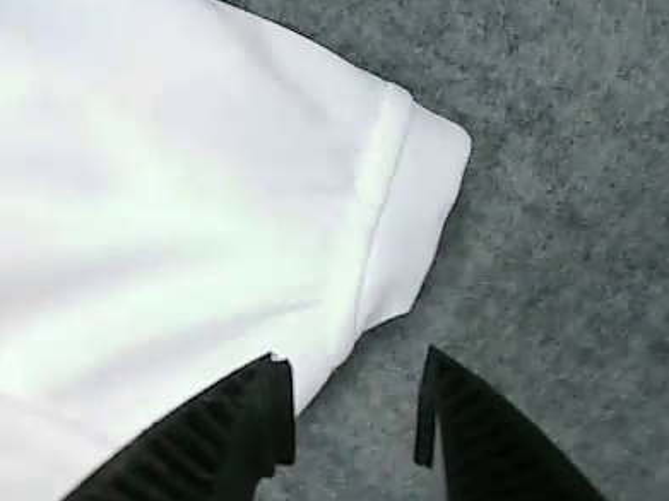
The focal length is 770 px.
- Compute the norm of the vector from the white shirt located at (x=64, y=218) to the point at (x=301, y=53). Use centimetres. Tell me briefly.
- ~7.6 cm
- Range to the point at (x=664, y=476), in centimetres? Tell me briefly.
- About 24.2 cm from the camera.
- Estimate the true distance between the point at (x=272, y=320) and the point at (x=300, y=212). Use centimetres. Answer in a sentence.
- It comes to 3.1 cm.
